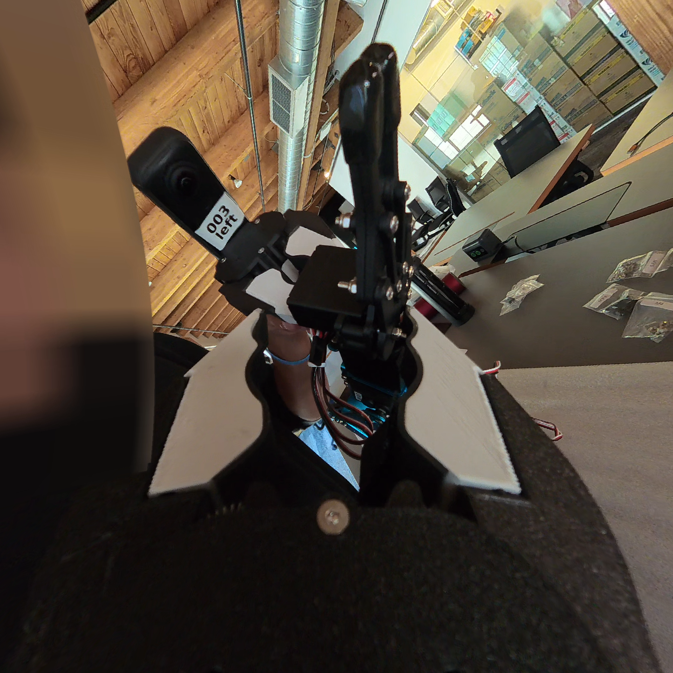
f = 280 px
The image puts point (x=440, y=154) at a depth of 481.5 cm.
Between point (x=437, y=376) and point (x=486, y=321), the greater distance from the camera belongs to point (x=486, y=321).
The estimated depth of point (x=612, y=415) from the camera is 26.7 cm.
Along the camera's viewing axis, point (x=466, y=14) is 325.0 cm out.
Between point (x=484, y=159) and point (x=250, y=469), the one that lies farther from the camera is point (x=484, y=159).
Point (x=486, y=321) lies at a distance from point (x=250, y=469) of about 57.9 cm.
